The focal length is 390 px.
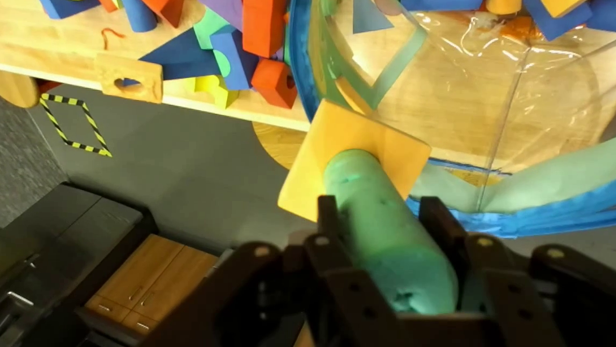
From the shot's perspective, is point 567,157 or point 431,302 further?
point 567,157

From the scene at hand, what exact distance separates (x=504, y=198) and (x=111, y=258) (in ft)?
8.959

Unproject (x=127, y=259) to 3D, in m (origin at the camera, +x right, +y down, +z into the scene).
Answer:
(-1.222, 0.586, 2.674)

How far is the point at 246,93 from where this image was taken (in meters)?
0.617

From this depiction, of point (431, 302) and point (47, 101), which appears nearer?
point (431, 302)

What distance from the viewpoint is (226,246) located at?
8.852 ft

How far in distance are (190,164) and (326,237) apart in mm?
2277

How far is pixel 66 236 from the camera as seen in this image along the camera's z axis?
2.620 meters

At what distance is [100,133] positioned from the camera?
2.485 m

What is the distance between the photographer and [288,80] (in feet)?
1.762

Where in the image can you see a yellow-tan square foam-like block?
(361, 133)

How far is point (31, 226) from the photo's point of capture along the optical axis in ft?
8.820

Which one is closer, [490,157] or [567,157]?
[567,157]

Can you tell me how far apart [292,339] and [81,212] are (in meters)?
1.737

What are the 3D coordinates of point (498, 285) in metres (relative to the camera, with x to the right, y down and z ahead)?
(0.047, 0.028, 0.097)

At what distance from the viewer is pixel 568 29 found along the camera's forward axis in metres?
0.349

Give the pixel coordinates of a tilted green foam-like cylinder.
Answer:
(389, 228)

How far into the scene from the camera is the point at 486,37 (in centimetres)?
40.8

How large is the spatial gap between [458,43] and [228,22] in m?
0.276
